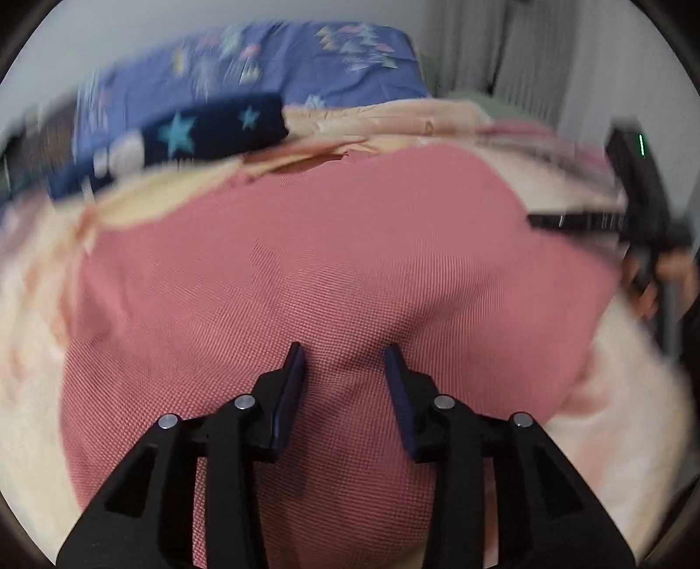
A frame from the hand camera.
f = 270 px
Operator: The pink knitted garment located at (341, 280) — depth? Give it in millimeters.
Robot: 152 mm.
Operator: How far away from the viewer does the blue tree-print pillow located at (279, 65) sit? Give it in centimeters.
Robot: 73.4 cm.
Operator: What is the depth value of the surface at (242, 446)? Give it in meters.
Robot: 0.062 m.
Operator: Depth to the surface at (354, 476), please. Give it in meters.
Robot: 0.089 m.
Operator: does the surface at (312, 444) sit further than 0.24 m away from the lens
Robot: No.
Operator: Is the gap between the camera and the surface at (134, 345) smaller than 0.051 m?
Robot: No.
